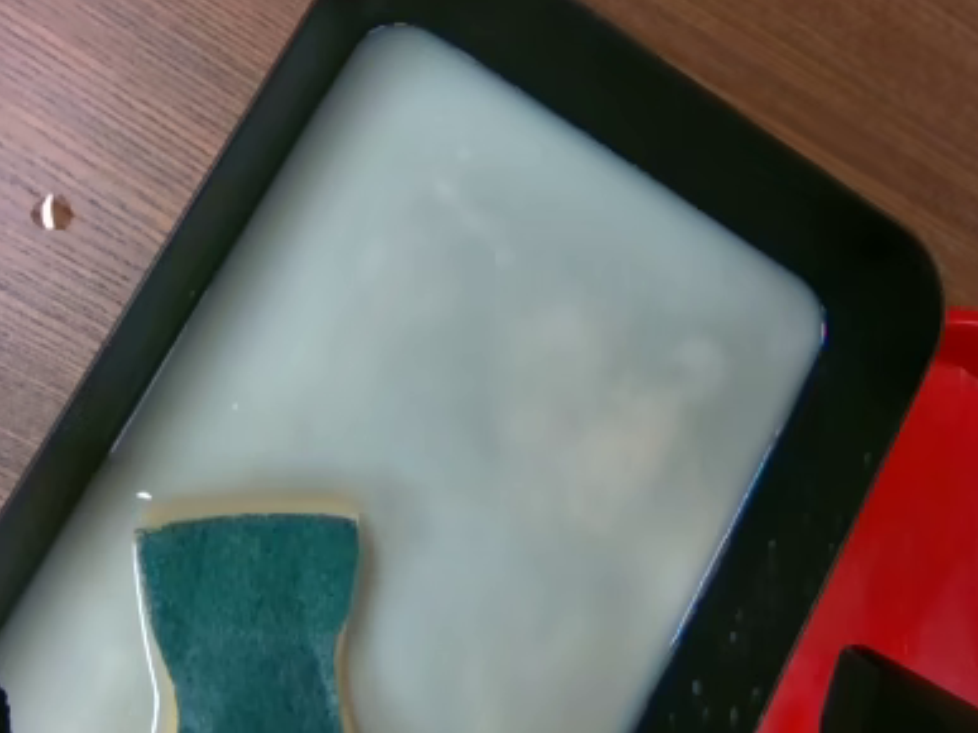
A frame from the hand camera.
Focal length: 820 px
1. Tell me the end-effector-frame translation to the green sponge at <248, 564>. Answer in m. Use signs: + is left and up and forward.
(0.039, -0.048, 0.088)
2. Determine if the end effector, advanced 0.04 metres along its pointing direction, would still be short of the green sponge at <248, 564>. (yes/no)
Yes
